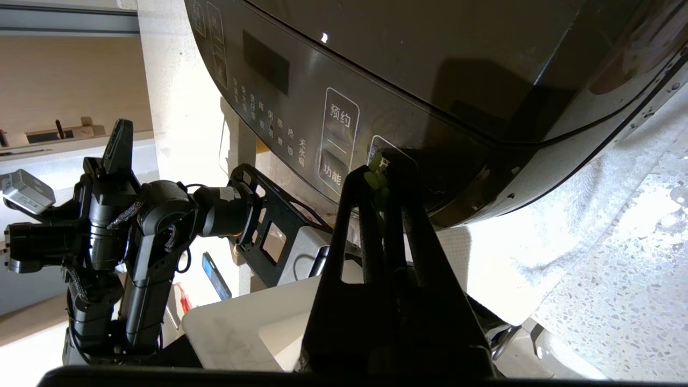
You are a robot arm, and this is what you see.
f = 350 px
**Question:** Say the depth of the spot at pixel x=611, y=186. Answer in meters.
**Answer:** The spot at pixel x=611, y=186 sits 0.237 meters from the camera.

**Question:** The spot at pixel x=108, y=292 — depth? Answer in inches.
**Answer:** The camera sees the spot at pixel x=108, y=292 at a depth of 19.8 inches.

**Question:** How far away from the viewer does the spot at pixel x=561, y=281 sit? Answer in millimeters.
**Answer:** Relative to the camera, the spot at pixel x=561, y=281 sits at a depth of 281 millimeters.

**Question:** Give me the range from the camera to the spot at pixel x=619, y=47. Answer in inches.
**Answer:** The distance between the lens and the spot at pixel x=619, y=47 is 2.9 inches.

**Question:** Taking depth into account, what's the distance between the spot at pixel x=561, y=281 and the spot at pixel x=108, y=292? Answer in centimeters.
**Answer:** Between the spot at pixel x=561, y=281 and the spot at pixel x=108, y=292, the distance is 57.3 centimeters.

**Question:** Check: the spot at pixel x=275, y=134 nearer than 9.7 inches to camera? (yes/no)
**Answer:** Yes.

